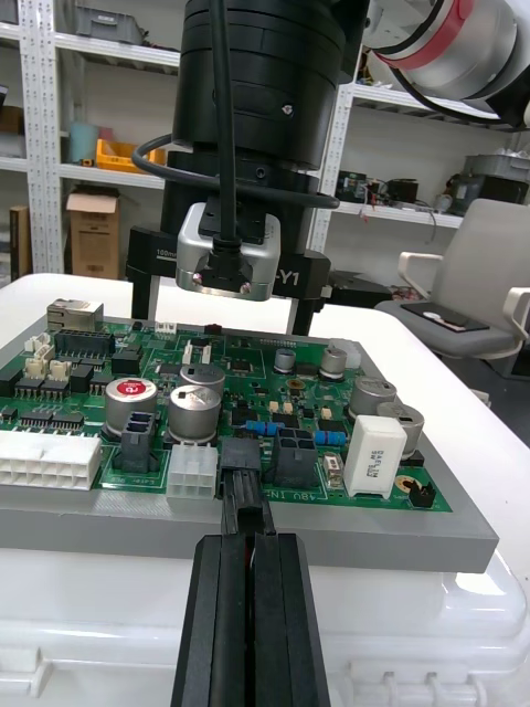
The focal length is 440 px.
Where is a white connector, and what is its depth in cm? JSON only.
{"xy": [35, 460], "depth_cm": 12.3}
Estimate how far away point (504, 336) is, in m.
1.75
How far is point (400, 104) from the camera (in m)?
2.21
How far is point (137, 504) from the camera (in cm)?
12.4
